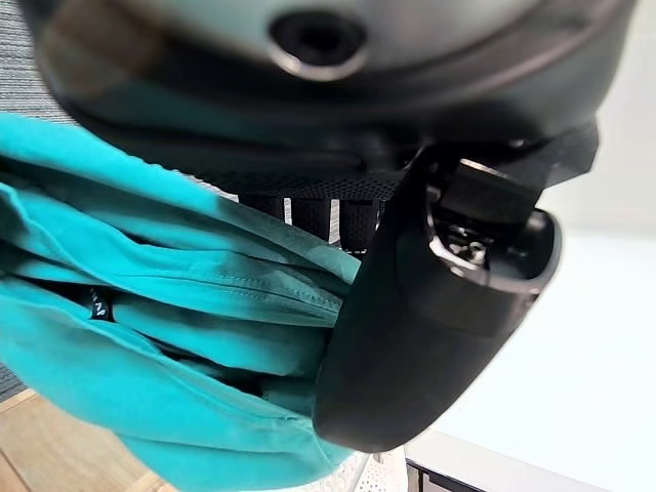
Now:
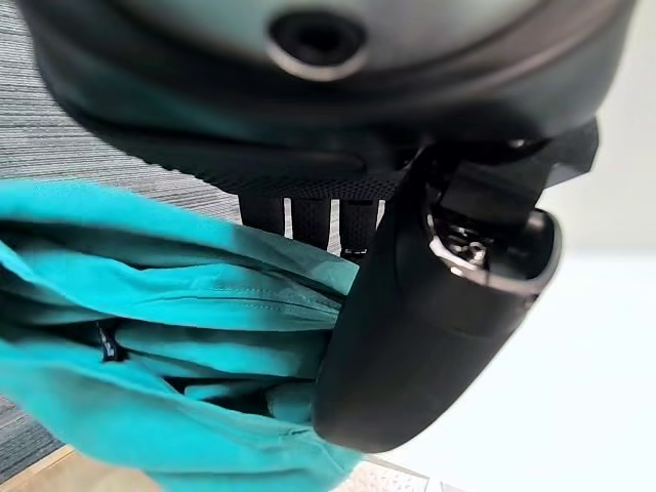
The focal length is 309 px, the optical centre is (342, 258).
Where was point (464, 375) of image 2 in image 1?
on the gripper
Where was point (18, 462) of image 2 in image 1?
out of view
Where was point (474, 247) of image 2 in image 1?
on the gripper
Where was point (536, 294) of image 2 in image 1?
on the gripper
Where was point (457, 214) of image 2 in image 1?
on the gripper
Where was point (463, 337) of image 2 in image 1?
on the gripper
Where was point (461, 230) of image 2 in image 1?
on the gripper
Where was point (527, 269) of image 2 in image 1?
on the gripper
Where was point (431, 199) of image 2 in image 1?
on the gripper
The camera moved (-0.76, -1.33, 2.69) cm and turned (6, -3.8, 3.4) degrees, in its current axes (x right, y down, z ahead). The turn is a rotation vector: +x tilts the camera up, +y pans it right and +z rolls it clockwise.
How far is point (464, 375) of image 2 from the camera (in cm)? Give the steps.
Match in image 1: it moves with the camera, so can't triangulate
Estimated depth ≈ 8.0 cm
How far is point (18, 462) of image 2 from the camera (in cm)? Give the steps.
Match in image 1: out of view, so can't triangulate
Estimated depth ≈ 48.3 cm
